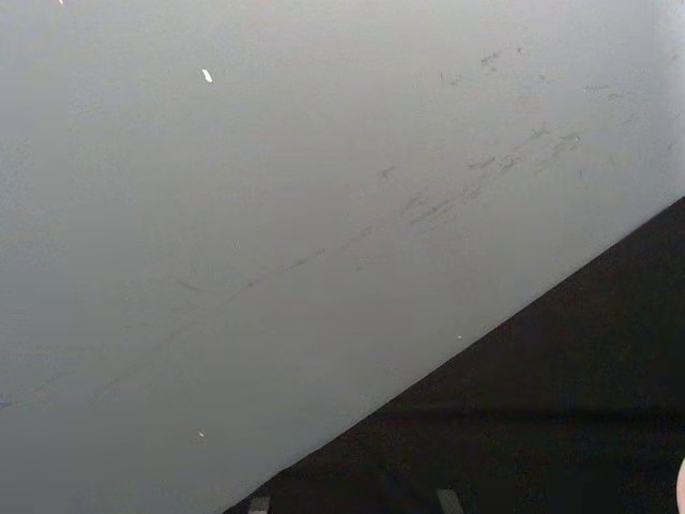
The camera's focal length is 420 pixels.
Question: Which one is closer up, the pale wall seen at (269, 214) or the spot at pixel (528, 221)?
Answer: Going with the pale wall seen at (269, 214).

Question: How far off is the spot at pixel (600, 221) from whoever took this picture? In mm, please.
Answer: Approximately 531 millimetres.

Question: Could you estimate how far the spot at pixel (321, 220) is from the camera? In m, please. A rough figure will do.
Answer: Somewhere near 0.41 metres.

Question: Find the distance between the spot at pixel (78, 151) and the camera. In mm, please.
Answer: Looks like 338 millimetres.

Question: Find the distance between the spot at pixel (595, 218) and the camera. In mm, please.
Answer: It's about 527 millimetres away.

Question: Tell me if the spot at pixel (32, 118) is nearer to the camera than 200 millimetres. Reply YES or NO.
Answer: NO

